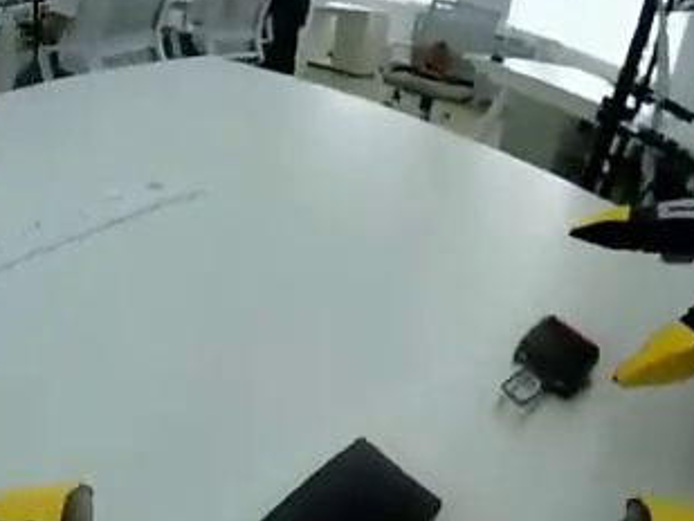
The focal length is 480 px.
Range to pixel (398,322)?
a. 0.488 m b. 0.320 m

b. 0.320 m

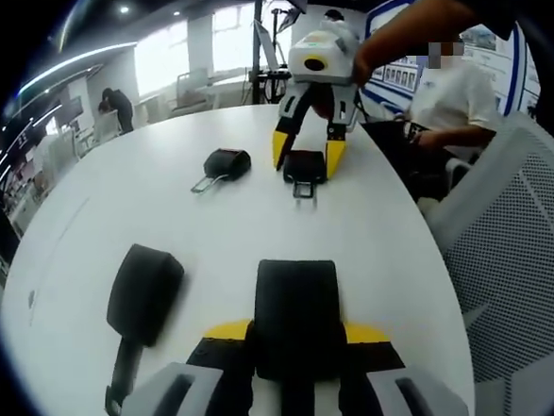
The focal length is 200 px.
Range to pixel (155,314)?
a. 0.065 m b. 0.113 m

b. 0.113 m

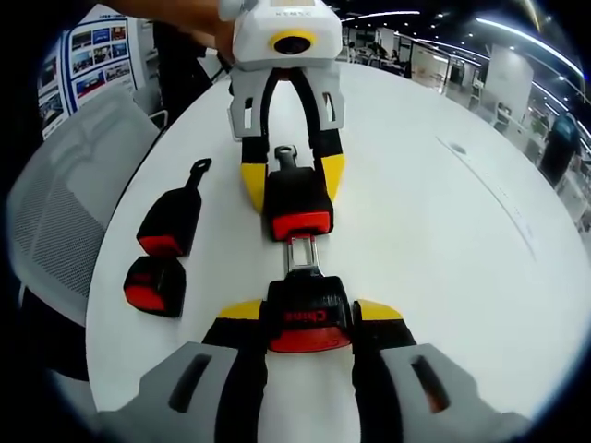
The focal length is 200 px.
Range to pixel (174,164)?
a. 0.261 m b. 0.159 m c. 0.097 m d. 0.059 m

a. 0.261 m

